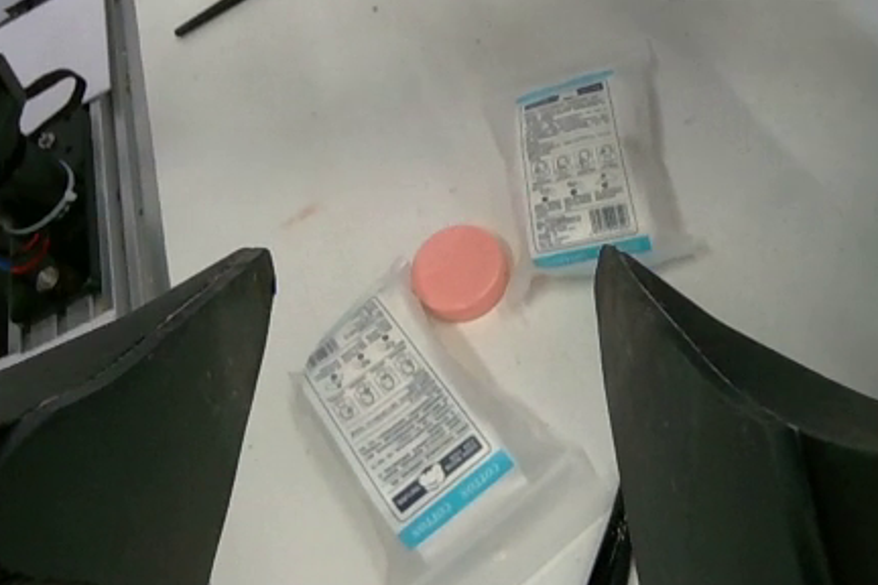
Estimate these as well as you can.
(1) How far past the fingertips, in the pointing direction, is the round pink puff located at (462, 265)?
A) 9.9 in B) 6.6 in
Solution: B
